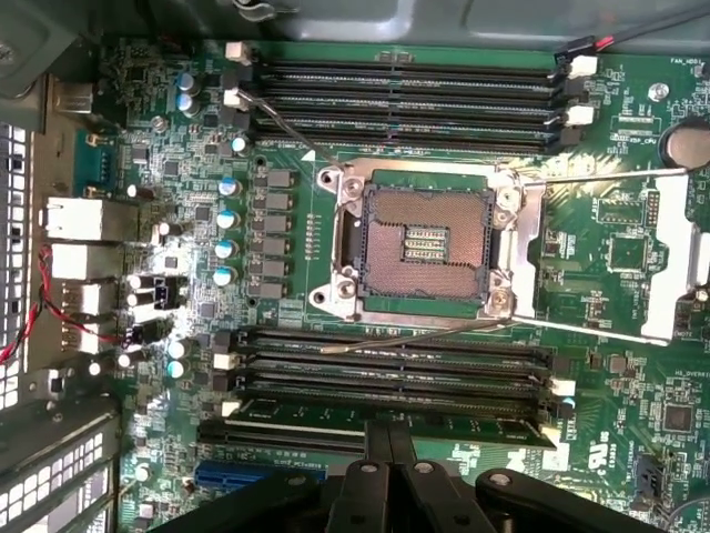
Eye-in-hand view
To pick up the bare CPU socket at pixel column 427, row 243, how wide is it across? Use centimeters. 5.7 cm
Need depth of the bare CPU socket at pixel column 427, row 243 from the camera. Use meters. 0.202 m
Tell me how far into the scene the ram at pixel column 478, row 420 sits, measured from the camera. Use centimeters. 19.5 cm
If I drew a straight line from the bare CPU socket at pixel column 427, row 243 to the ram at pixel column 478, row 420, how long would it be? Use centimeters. 8.3 cm
